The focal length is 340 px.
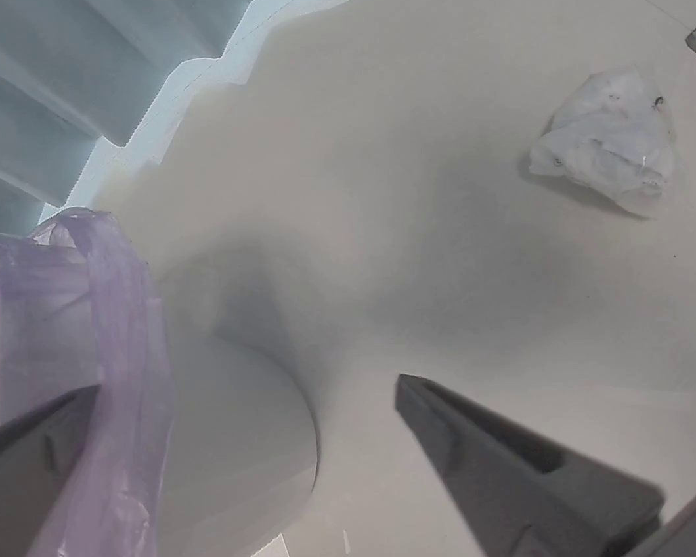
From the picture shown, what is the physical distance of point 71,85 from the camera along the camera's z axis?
12.79 inches

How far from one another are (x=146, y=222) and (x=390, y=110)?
0.35 metres

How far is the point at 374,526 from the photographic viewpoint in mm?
237

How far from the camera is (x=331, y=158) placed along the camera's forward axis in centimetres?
33.1

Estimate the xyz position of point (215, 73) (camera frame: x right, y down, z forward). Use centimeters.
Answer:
(-19.9, -32.4, 44.7)

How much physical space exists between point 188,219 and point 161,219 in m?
0.05

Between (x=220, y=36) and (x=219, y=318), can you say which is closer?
(x=219, y=318)

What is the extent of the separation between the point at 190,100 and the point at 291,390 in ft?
1.52

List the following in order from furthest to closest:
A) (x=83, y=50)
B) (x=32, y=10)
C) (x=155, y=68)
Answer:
(x=155, y=68) → (x=83, y=50) → (x=32, y=10)

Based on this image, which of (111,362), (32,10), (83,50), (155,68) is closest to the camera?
(111,362)

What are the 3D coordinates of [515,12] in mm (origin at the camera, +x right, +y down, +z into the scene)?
(201, -271, 294)

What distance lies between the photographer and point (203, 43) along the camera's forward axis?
1.279 feet

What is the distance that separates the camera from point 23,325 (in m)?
0.07

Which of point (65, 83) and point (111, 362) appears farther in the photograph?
point (65, 83)

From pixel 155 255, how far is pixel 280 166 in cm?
20.1

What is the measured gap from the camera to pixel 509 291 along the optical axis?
250mm

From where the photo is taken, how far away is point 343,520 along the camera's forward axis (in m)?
0.24

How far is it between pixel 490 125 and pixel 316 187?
0.17 m

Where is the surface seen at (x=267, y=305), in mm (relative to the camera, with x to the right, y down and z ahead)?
(-74, 26, 314)

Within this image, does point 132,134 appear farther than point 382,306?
Yes

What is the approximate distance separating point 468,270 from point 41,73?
0.56 m

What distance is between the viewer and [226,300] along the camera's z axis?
33.2 centimetres

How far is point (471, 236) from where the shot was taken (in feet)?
0.88
